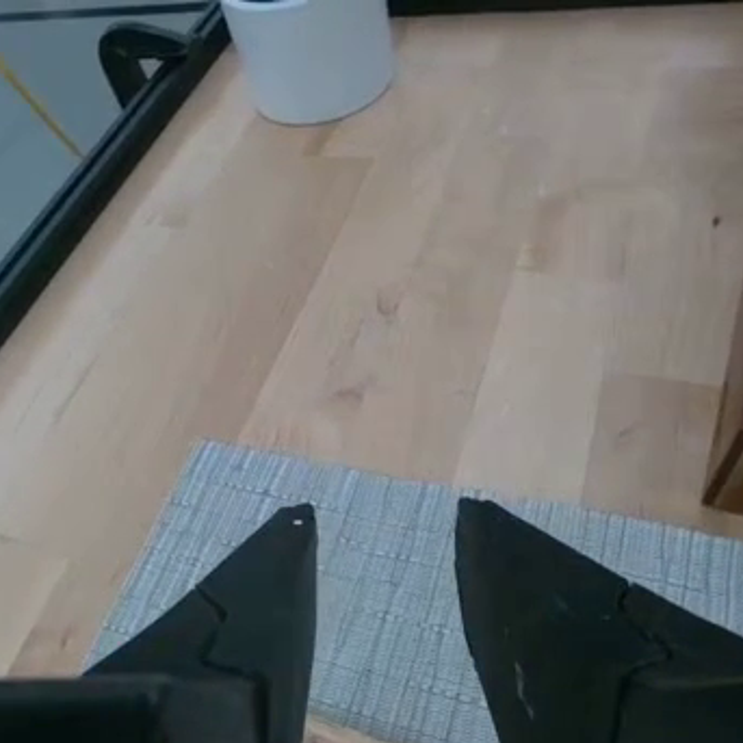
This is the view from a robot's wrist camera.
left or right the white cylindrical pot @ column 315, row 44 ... Left.
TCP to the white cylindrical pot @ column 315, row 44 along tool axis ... 0.335 m.
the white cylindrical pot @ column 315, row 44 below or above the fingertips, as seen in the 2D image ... Above.
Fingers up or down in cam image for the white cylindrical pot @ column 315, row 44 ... Up.
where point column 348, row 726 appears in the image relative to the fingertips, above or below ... Below.
